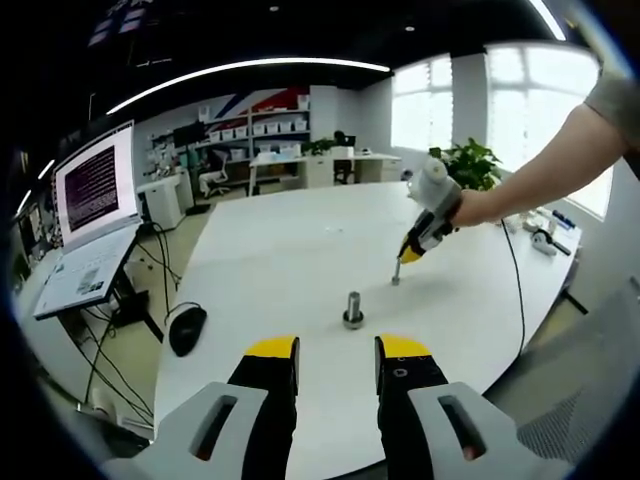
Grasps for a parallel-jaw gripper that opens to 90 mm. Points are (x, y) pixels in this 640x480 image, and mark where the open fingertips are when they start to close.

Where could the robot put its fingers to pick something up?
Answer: [[341, 309], [365, 310]]

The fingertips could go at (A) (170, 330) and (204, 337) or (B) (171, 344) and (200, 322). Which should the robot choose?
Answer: A

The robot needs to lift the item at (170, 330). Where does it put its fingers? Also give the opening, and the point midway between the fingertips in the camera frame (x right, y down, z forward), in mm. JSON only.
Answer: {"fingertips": [[167, 343], [203, 337]], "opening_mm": 81, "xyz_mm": [-266, 174, 278]}

